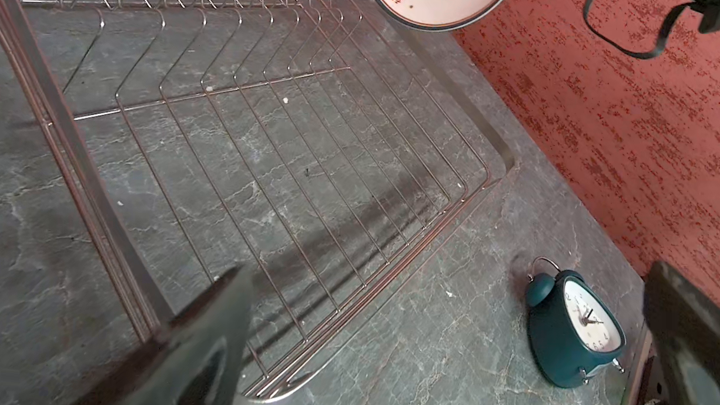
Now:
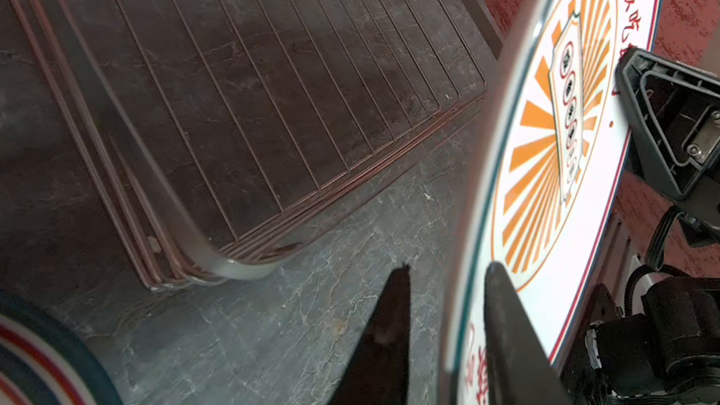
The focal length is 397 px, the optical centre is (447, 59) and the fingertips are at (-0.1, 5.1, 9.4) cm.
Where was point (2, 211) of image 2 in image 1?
[70, 381]
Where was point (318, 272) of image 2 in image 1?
[347, 393]
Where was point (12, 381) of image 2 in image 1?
out of view
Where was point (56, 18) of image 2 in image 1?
[102, 202]
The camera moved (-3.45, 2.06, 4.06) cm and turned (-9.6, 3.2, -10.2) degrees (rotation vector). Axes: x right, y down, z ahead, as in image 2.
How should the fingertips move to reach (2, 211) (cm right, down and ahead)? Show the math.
In image 1: (70, 381)
Lens distortion: small
Corrected for the turn = (70, 381) rotated by (9.6, -3.2, 10.2) degrees = (23, 231)
Parallax in x = 23 − 2 = 21 px
Pixels from centre = 23 − 447 = -424 px
Depth = (focal length × move right − pixels from centre × move ahead) / parallax = (397 × (-3.45) − (-424) × 4.06) / 21 = (-1369.65 − (-1721.44)) / 21 = 351.79 / 21 = 16.8 cm
Right of the camera ≈ -19.0 cm
Down from the camera ≈ 6.0 cm
Offset = (right, down, depth) − fingertips = (-19.0, 6.0, 16.8) − (-0.1, 5.1, 9.4) = (-18.9, 0.9, 7.4) cm
Would the fingertips close on that exact spot? no
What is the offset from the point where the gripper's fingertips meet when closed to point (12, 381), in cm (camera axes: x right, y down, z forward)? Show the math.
In image 1: out of view, so can't triangulate
Depth by eye ≈ 12.9 cm
Right of the camera ≈ -14.3 cm
Down from the camera ≈ 9.8 cm
Offset = (right, down, depth) − fingertips = (-14.3, 9.8, 12.9) − (-0.1, 5.1, 9.4) = (-14.2, 4.7, 3.5) cm
Would the fingertips close on that exact spot? no
